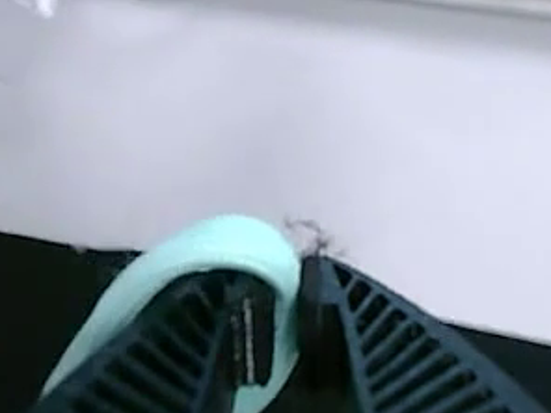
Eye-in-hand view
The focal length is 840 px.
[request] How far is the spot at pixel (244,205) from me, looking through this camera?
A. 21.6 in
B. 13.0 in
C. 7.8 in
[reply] A
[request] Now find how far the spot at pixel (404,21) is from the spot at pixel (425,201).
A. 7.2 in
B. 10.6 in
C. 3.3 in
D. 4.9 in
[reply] D
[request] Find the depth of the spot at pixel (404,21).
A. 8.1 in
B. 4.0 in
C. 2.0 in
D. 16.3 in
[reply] D
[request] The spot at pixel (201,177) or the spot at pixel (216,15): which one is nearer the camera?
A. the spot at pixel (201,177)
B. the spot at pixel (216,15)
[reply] B
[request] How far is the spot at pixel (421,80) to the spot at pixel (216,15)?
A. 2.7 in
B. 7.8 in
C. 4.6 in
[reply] C
